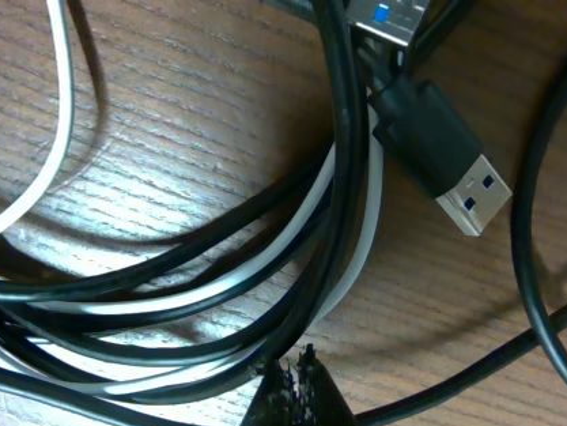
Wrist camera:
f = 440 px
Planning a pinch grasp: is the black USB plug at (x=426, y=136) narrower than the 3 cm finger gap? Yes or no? Yes.
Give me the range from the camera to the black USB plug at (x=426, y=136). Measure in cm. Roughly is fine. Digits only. 9
